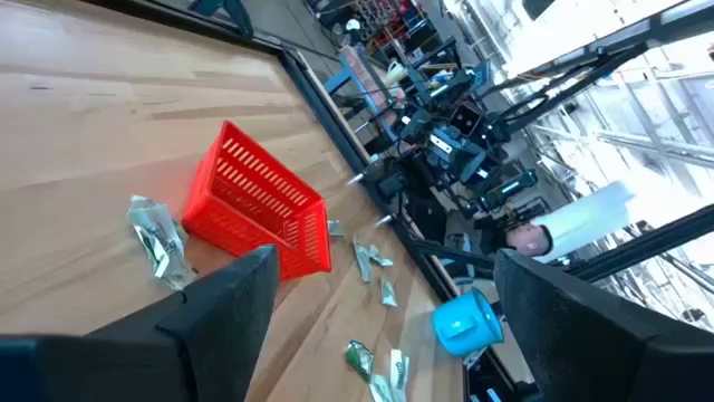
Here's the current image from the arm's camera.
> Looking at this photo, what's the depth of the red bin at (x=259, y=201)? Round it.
~42 cm.
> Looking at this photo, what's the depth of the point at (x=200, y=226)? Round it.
~31 cm.
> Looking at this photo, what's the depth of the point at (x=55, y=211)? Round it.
~23 cm.
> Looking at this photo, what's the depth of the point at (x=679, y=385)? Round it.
~6 cm.
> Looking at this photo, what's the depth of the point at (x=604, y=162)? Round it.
~380 cm.
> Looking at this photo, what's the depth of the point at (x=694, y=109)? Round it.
~301 cm.
